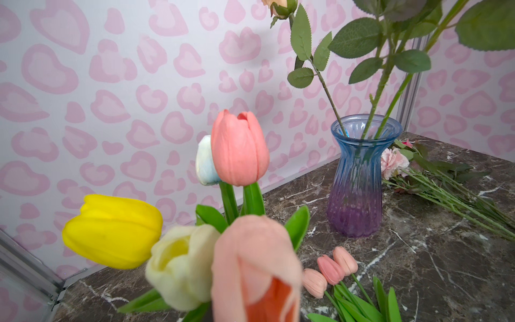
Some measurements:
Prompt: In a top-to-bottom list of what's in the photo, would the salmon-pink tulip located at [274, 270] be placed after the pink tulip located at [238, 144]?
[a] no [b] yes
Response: b

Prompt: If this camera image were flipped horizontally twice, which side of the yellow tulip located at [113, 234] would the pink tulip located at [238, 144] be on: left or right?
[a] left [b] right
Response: b

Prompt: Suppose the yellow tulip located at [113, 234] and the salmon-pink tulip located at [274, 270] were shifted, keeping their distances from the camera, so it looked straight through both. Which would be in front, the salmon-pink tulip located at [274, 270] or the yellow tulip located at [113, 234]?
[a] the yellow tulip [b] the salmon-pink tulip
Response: b

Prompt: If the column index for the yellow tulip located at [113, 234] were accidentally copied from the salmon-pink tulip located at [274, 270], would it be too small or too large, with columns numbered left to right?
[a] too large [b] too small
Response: a

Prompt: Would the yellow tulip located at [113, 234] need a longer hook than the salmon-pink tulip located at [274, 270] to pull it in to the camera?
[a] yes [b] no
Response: a

